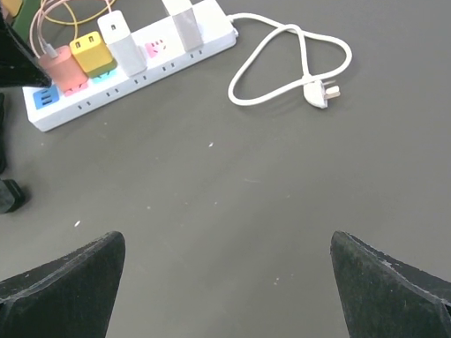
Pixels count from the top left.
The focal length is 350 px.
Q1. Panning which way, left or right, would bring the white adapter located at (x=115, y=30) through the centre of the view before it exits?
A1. Left

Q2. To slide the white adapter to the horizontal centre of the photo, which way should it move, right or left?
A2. Right

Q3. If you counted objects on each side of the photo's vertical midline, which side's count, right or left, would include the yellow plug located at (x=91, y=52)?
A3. Left

